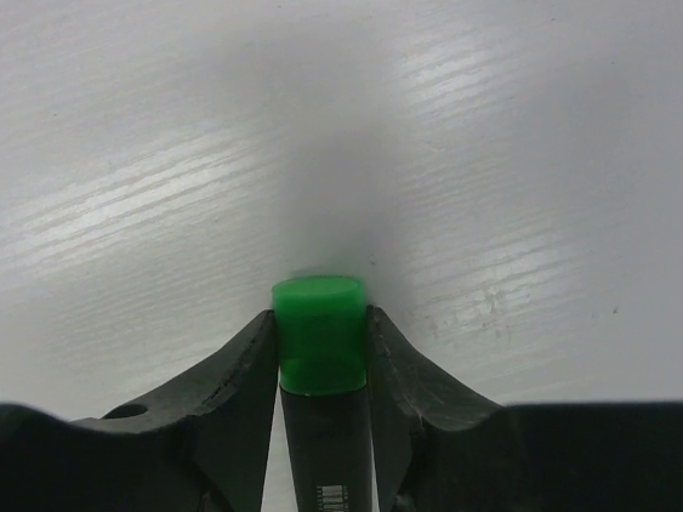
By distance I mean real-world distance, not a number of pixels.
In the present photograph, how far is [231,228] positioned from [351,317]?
4.3cm

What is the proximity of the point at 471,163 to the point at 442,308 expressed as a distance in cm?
4.5

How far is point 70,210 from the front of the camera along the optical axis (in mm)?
138

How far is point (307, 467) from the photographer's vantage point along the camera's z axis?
5.83 inches

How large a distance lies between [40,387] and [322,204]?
0.111 meters

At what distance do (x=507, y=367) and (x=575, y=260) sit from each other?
0.040 metres

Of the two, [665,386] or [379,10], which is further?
[665,386]

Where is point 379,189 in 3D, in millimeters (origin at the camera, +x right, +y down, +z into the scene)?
(11, -19, 137)

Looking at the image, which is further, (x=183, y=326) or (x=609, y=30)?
(x=183, y=326)

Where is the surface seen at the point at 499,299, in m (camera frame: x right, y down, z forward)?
(0.048, 0.013, 0.147)

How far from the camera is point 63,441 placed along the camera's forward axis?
0.116 feet

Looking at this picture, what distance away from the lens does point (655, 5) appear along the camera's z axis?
0.124 m

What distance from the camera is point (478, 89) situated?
13.0 centimetres

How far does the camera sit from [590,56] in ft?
0.418

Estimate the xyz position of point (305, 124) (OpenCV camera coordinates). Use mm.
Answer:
(-10, -36, 132)

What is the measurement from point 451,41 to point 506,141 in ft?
0.101

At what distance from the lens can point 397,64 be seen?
0.128 metres

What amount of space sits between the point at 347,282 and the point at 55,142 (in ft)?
0.299

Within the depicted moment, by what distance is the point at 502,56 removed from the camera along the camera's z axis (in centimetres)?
12.7

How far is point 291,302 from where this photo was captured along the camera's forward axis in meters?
0.133

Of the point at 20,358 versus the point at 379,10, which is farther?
the point at 20,358
